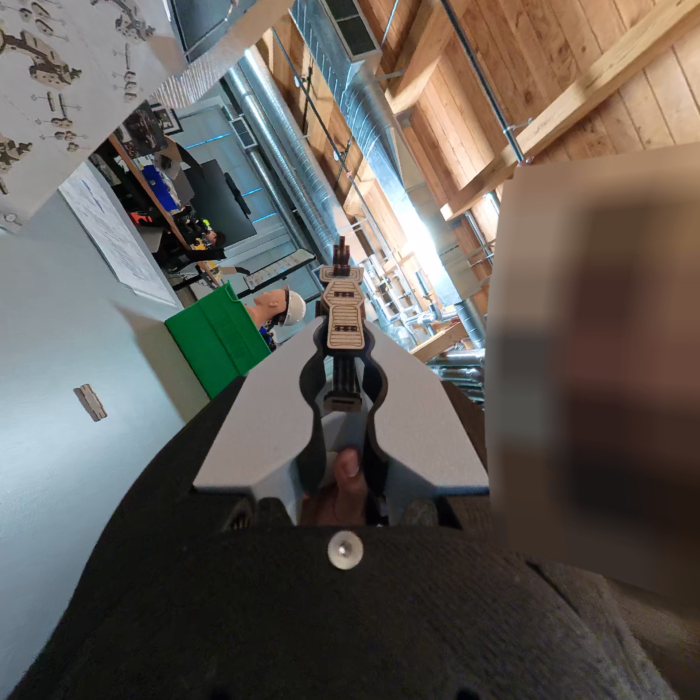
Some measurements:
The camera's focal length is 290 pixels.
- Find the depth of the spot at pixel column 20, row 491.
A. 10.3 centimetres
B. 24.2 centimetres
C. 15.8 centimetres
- A
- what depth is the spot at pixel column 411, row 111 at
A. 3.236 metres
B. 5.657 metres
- A
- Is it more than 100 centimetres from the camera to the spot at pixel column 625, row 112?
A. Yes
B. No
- A
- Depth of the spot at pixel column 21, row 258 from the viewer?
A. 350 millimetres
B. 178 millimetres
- B
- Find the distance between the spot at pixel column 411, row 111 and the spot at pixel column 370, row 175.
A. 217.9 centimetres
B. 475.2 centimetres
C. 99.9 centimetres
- C
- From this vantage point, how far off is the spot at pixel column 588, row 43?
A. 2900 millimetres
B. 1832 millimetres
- B
